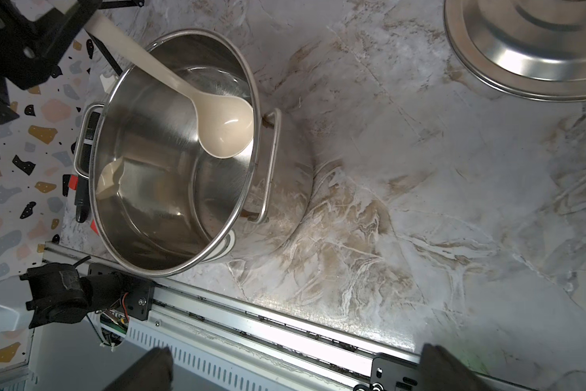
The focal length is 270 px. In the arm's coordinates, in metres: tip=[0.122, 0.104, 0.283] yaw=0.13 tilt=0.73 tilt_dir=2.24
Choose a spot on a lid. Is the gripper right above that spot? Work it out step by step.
Lid: pixel (555, 35)
Spot straight below the gripper: (389, 281)
Offset right in the picture ≈ 0.182 m
Offset up in the picture ≈ 0.253 m
Picture right, in the arm's axes = (cos(yaw), sin(yaw)) = (cos(0.13), sin(0.13)) = (0.992, 0.130)
Picture up, in the arm's axes = (-sin(yaw), cos(yaw)) = (-0.130, 0.992)
Move = offset right * picture right + offset up * picture up = 0.182 * (0.992, 0.130) + 0.253 * (-0.130, 0.992) = (0.148, 0.275) m
Goal = tip + move = (0.122, 0.104) + (0.148, 0.275) = (0.270, 0.379) m
Distance to move = sqrt(0.148^2 + 0.275^2) = 0.312 m
Lined up (within 0.02 m)? 0.312 >= 0.02, so no
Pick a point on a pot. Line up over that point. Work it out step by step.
Pot: pixel (184, 207)
Spot straight below the gripper: (389, 281)
Offset right in the picture ≈ -0.327 m
Offset up in the picture ≈ 0.103 m
Picture right, in the arm's axes = (cos(yaw), sin(yaw)) = (cos(0.13), sin(0.13)) = (0.992, 0.130)
Picture up, in the arm's axes = (-sin(yaw), cos(yaw)) = (-0.130, 0.992)
Move = offset right * picture right + offset up * picture up = -0.327 * (0.992, 0.130) + 0.103 * (-0.130, 0.992) = (-0.338, 0.060) m
Goal = tip + move = (0.122, 0.104) + (-0.338, 0.060) = (-0.216, 0.164) m
Distance to move = sqrt((-0.338)^2 + 0.060^2) = 0.343 m
Lined up before moving (within 0.02 m)? 0.343 >= 0.02, so no
